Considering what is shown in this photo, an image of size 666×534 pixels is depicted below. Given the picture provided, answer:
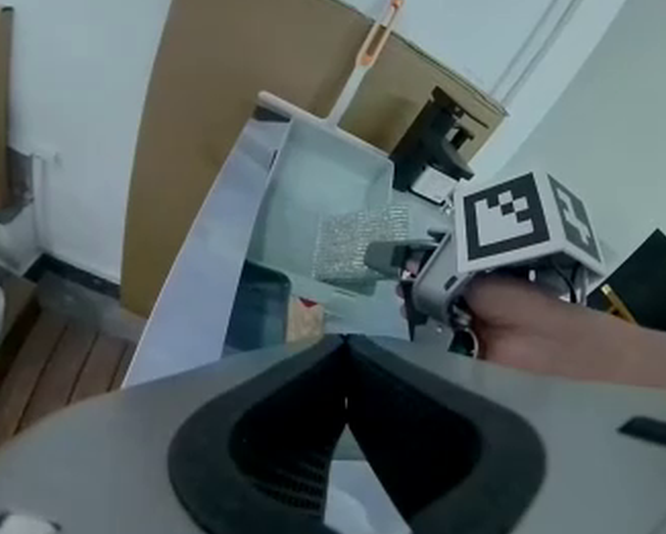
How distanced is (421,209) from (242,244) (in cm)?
33.8

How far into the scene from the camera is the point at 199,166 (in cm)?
54.8

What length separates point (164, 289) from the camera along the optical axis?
0.647ft

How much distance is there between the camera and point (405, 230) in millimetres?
307

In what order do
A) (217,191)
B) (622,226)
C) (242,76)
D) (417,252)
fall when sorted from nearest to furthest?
(417,252) → (217,191) → (242,76) → (622,226)

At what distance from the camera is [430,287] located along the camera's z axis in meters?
0.205

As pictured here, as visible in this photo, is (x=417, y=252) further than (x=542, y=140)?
No

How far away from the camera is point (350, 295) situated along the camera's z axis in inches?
13.86

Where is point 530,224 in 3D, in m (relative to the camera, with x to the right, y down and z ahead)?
(0.115, -0.020, 0.162)

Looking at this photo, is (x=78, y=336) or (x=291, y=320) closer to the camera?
(x=291, y=320)

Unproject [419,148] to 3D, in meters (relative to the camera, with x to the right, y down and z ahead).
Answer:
(0.133, -0.175, 0.430)

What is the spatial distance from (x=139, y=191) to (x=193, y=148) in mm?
179

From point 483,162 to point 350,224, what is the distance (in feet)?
1.308

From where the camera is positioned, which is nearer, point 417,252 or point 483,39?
point 417,252

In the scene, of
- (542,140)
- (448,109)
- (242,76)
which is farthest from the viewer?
(542,140)

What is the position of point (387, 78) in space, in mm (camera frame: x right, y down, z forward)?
(90, -302, 432)

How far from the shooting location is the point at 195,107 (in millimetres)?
463

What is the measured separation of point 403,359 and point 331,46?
474 millimetres

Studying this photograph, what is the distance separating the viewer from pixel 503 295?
190 millimetres

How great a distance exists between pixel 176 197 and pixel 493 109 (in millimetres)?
655

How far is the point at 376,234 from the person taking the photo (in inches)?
12.61

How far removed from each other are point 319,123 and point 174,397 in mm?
456

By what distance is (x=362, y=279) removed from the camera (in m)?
0.328
